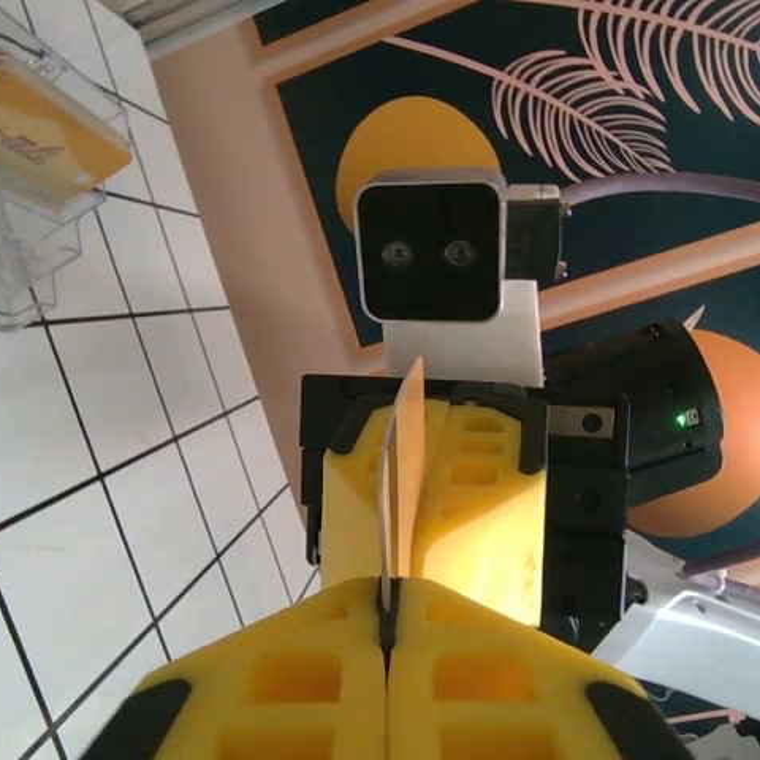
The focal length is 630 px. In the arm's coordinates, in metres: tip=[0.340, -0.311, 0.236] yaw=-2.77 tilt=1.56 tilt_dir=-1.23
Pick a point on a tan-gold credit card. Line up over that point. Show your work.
Tan-gold credit card: pixel (21, 125)
Going straight down, the gripper lands: left of the picture
Error right in the picture ≈ -0.099 m (measured in the arm's xy plane; from this camera angle, the point appears right of the landing spot)
Error up in the picture ≈ 0.231 m
Picture right, in the arm's axes = (cos(yaw), sin(yaw)) = (cos(-2.77), sin(-2.77)) = (-0.932, -0.363)
Picture up, in the arm's axes = (-sin(yaw), cos(yaw)) = (0.363, -0.932)
Move = error right × picture right + error up × picture up = -0.099 × (-0.932, -0.363) + 0.231 × (0.363, -0.932) = (0.176, -0.179) m
Target = tip + move = (0.340, -0.311) + (0.176, -0.179) = (0.516, -0.490) m
Distance to move = √(0.176² + (-0.179)²) = 0.251 m
Already lined up (within 0.02 m)? 0.251 ≥ 0.02, so no
